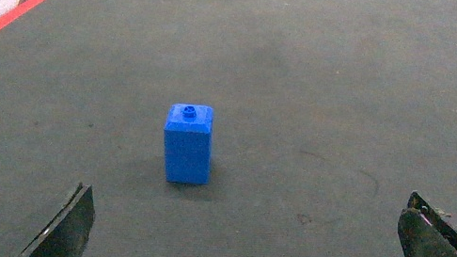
**Question:** width of the bright-blue plastic block at (x=189, y=123)?
A: 45 mm
B: 29 mm
C: 70 mm
**Answer:** A

**Question:** Before I go further, how long is the bright-blue plastic block at (x=189, y=123)?
A: 82 mm
B: 121 mm
**Answer:** A

